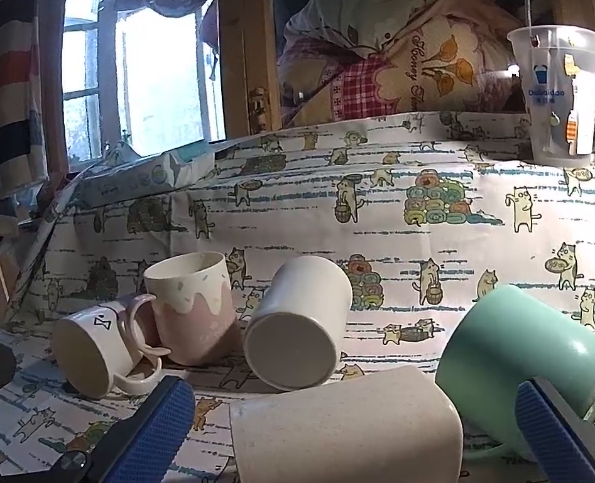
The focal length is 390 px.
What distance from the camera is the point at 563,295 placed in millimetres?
340

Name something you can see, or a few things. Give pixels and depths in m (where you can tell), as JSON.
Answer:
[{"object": "clear plastic drink cup", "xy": [560, 95]}, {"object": "beige tumbler", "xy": [347, 462], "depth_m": 0.140}, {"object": "green mug", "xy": [529, 368], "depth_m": 0.160}, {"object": "plain white mug", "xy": [300, 324], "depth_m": 0.271}, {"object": "pink drip-glaze mug", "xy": [193, 308], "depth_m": 0.328}]

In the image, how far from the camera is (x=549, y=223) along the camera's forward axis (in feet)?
1.159

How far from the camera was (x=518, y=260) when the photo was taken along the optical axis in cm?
36.8

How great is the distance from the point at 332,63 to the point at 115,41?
3.798 feet

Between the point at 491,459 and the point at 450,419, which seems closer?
the point at 450,419

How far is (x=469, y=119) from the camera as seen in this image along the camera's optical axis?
0.506 meters

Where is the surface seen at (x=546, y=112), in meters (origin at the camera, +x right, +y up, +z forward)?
(0.262, 0.146, 0.337)

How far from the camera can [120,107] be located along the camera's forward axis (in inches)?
54.15

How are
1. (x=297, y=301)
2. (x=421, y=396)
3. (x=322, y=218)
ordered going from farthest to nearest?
(x=322, y=218)
(x=297, y=301)
(x=421, y=396)

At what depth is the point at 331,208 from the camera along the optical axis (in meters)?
0.437

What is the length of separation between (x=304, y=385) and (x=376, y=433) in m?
0.143

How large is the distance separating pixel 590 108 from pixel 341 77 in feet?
1.248

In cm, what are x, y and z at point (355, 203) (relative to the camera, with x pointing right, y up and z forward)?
(6.4, 4.2, 42.7)

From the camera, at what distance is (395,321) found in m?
0.384

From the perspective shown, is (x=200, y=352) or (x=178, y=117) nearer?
(x=200, y=352)

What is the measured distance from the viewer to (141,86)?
1.840 metres

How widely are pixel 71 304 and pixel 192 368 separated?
1.145ft
